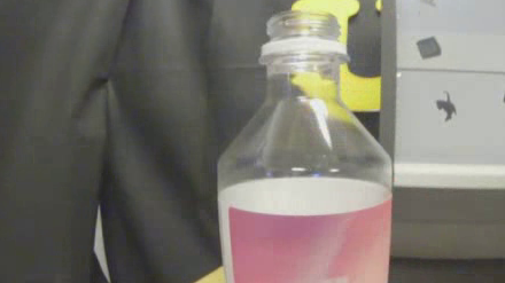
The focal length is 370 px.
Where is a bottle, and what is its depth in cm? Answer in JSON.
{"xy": [302, 165], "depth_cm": 10.4}
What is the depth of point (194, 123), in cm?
93.6
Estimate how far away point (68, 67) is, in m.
0.827
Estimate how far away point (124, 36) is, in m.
0.990
